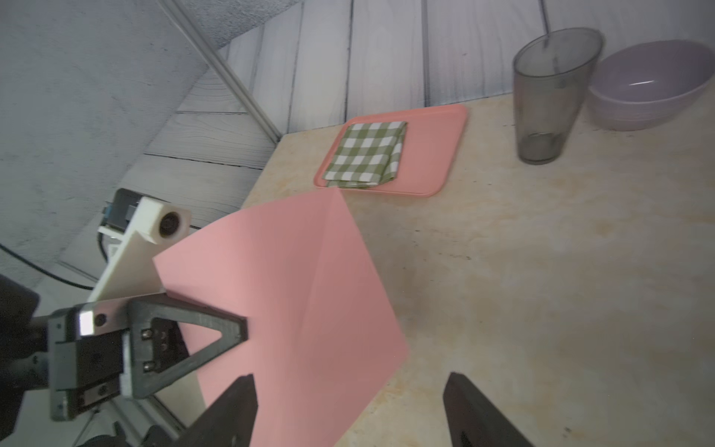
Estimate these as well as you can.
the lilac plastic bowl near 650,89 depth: 0.345 m
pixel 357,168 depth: 0.532 m
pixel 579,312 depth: 0.275 m
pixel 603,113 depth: 0.335 m
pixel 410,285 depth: 0.373 m
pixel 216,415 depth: 0.071 m
